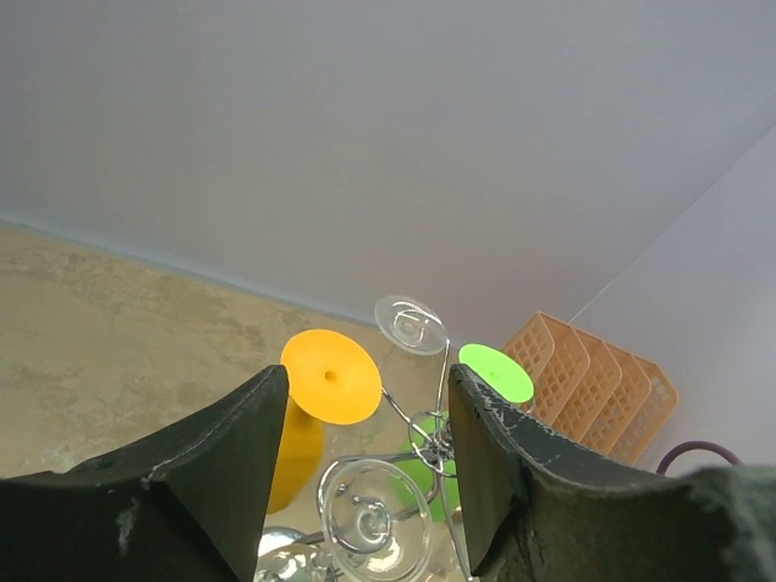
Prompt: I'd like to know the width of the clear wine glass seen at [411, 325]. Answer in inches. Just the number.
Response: 2.8

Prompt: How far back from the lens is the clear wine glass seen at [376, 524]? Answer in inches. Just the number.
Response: 10.3

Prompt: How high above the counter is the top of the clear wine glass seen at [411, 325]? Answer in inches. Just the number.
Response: 13.6

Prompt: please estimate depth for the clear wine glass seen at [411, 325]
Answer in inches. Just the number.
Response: 16.1

